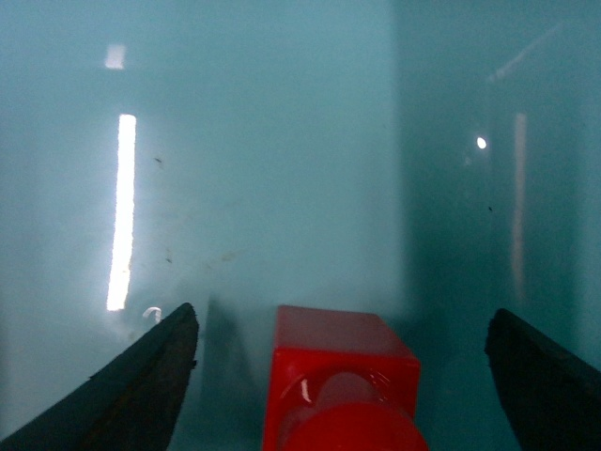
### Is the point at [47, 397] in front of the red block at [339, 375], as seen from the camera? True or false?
False

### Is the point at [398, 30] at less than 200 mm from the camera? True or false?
True

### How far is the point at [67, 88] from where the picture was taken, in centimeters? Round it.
The depth is 11 cm.

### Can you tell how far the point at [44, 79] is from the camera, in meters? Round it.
About 0.11 m from the camera.

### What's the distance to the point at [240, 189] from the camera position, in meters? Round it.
Depth: 0.11 m.

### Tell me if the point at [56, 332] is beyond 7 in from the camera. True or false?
False

